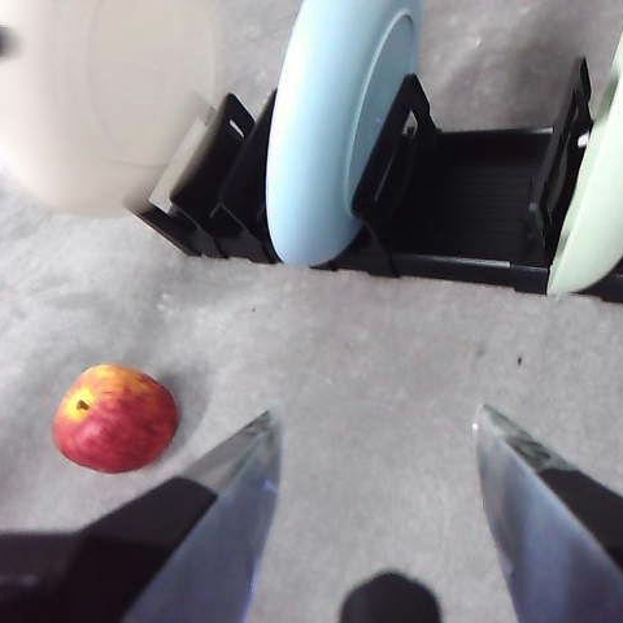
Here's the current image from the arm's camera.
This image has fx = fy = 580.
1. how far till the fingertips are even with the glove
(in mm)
I can't tell, because I don't see any glove.
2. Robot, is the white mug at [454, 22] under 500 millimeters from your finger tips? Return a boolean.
I'd need a view that shows the white mug, and this one doesn't.
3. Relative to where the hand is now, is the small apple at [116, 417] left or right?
Left
